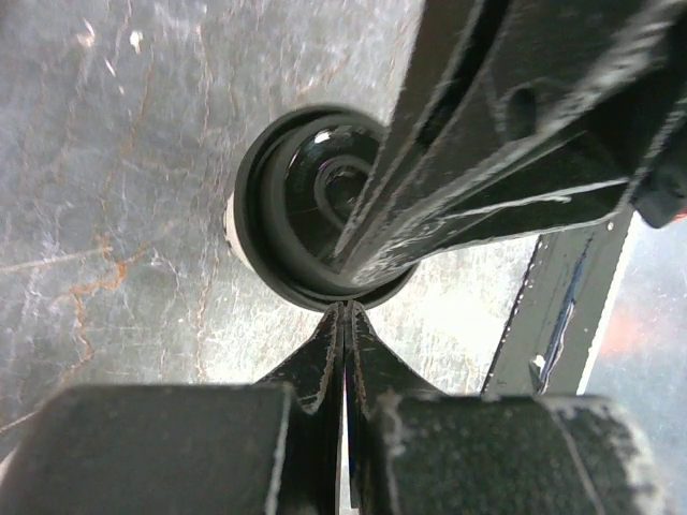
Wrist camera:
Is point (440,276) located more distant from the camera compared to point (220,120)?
yes

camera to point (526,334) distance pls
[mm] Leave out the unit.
389

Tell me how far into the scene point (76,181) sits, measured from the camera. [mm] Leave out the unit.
231

